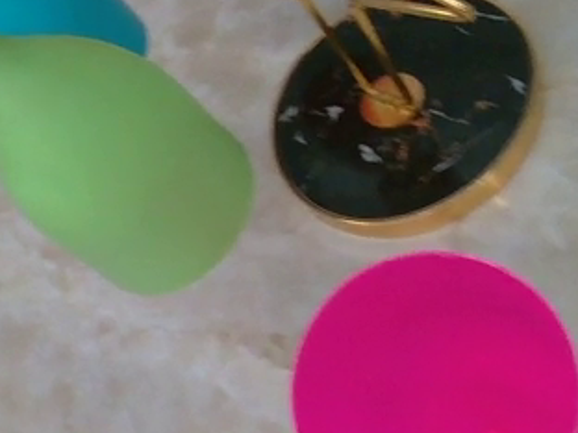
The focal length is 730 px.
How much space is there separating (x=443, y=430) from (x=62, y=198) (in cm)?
16.9

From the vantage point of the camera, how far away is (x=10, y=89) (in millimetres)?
228

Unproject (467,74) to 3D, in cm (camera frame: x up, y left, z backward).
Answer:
(7.7, -9.6, -42.5)

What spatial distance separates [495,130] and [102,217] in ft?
0.770

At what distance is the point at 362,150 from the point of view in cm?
43.5

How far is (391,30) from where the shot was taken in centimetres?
45.8

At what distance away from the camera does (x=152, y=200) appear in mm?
255

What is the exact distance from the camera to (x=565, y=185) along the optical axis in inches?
15.67

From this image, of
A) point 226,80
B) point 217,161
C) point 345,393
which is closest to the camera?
point 345,393

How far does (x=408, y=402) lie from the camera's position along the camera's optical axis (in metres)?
0.274

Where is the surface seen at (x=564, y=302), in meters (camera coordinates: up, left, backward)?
(-0.043, -0.132, -0.374)

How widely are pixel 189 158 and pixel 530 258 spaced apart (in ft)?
0.673

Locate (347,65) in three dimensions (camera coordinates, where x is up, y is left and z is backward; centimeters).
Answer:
(8.3, -3.1, -42.1)

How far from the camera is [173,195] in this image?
26.0 cm

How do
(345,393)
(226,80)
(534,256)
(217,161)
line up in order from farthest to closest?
1. (226,80)
2. (534,256)
3. (217,161)
4. (345,393)

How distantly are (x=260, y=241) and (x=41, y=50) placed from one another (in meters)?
0.248

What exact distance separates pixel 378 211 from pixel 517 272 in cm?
7.7

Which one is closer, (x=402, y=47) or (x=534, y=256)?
(x=534, y=256)

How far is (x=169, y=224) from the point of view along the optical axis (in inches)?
10.38

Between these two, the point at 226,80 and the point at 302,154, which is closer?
the point at 302,154

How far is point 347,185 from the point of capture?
0.429 meters

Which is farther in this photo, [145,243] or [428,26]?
[428,26]

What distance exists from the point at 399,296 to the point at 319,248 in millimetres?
201
